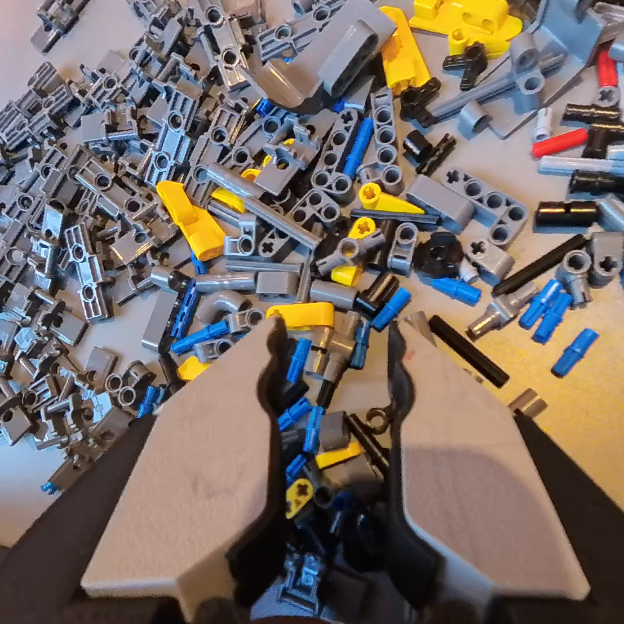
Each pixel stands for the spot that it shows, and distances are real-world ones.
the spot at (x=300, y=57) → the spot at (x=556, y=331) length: 13.5 centimeters
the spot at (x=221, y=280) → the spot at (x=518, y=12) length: 14.0 centimeters
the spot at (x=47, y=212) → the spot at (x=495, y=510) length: 19.9 centimeters
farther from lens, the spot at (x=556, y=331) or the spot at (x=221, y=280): The spot at (x=221, y=280)
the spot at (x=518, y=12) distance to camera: 16.8 centimeters
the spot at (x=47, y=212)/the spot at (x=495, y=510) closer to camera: The spot at (x=495, y=510)
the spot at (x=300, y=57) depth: 18.2 centimeters
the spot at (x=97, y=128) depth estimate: 20.5 centimeters
